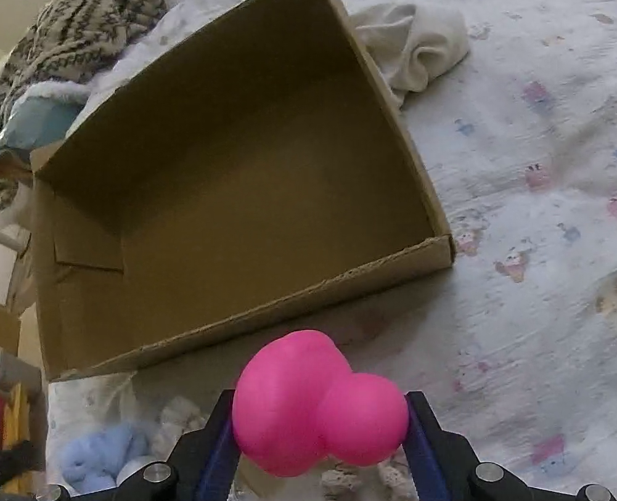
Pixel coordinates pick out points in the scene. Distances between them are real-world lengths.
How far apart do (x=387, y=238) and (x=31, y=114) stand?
68.2 cm

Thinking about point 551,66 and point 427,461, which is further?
point 551,66

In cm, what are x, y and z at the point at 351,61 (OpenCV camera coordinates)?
(3.1, -14.8, 26.9)

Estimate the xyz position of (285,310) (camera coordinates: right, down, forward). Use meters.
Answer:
(-0.011, 0.029, 0.183)

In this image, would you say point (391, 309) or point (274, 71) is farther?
point (274, 71)

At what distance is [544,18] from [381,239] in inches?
11.04

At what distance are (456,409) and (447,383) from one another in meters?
0.014

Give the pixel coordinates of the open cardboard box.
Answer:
(230, 187)

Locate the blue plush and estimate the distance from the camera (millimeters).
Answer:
(100, 455), 208 millimeters

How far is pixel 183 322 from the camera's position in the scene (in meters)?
0.293

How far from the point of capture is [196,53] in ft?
0.735

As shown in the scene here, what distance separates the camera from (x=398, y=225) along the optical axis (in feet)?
0.784

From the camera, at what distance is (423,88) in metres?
0.285

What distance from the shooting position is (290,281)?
0.262 metres

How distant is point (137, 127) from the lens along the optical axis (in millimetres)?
274

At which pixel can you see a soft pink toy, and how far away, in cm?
(316, 408), 9.5 cm

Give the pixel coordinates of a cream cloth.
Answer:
[415, 45]

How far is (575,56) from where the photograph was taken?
22.2 centimetres

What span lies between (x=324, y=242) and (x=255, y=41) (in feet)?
0.489

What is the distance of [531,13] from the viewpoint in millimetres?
270

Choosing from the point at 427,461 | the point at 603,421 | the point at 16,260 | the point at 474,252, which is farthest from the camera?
the point at 16,260
